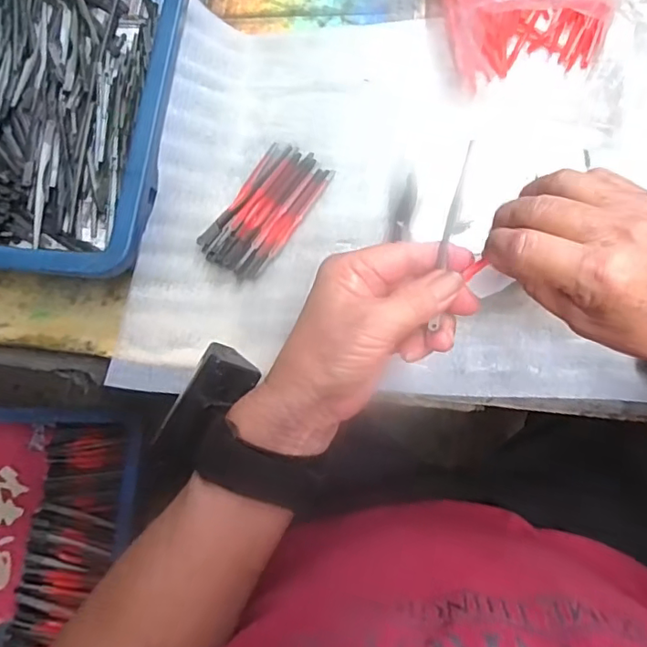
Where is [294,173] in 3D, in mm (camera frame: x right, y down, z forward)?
(-22, -121, 414)

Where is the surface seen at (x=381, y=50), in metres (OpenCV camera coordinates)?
(0.049, -0.231, 0.420)

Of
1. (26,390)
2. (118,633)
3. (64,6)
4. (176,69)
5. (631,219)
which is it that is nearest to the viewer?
(631,219)

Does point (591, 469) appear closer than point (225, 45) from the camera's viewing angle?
No

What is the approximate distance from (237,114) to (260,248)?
0.121 m

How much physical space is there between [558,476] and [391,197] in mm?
280

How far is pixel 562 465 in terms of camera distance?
1.586 feet

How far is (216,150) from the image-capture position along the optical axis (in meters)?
0.421

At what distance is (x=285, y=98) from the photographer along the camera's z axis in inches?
16.93

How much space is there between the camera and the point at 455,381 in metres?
0.379

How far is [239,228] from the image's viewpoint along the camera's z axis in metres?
0.403

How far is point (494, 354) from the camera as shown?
1.255 ft

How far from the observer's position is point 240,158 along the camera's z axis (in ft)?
1.412

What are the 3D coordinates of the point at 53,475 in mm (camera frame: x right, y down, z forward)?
(-286, 152, 638)

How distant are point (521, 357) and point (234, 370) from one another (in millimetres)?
199

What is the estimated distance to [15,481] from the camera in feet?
2.158

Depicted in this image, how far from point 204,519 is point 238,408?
0.173 ft

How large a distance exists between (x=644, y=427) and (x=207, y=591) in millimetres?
377

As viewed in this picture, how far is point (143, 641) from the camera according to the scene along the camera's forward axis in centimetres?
27.6

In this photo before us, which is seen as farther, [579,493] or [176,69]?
[579,493]

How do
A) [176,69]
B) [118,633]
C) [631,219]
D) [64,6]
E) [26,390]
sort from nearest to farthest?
[631,219]
[118,633]
[176,69]
[64,6]
[26,390]

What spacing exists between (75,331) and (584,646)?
36.1cm

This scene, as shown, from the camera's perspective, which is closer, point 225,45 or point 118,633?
point 118,633
